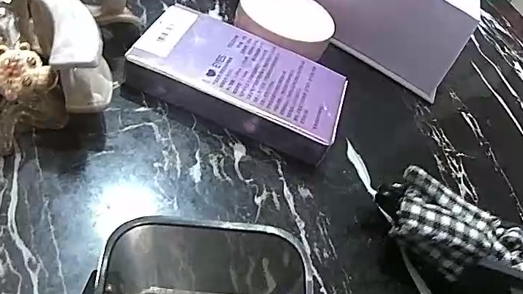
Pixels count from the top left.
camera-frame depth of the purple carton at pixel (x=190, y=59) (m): 0.182
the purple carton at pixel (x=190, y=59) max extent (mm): 89
